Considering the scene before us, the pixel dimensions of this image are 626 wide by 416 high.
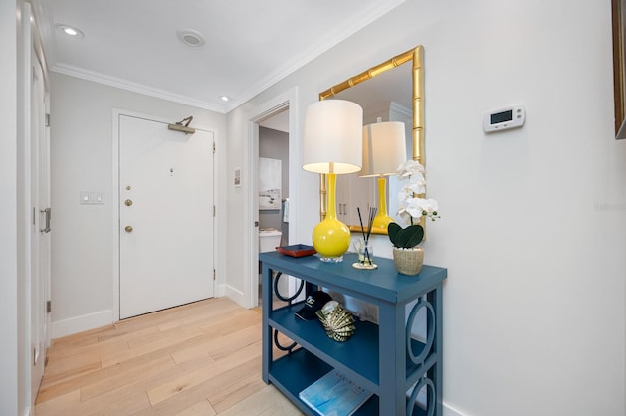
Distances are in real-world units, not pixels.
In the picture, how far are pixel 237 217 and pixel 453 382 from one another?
2404mm

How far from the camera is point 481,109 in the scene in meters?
1.20

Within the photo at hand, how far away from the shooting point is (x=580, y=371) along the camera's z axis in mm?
972

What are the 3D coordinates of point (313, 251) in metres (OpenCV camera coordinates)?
(0.00, 0.27, 1.63)

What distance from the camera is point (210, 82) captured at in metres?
2.56

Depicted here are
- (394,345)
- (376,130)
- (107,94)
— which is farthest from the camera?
(107,94)

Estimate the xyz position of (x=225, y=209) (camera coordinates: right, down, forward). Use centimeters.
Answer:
(-107, 2, 323)

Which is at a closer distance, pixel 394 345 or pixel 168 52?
pixel 394 345

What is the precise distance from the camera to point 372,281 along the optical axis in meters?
1.12

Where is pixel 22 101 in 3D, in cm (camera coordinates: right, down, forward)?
(-135, -50, 122)

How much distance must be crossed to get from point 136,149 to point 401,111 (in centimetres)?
252

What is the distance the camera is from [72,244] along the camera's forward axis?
229 cm

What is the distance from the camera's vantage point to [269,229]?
376 centimetres

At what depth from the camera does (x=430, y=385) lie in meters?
1.26

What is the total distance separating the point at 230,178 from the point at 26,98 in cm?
192

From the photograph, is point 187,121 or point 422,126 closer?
point 422,126

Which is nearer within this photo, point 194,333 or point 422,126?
point 422,126

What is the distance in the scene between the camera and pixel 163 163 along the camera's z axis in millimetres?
2782

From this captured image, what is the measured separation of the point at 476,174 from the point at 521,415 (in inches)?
40.0

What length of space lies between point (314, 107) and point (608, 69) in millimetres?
1118

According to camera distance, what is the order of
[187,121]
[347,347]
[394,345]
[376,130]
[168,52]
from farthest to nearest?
[187,121] > [168,52] > [376,130] > [347,347] > [394,345]

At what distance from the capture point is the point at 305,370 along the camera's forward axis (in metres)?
1.66

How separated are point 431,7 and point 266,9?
0.94 m
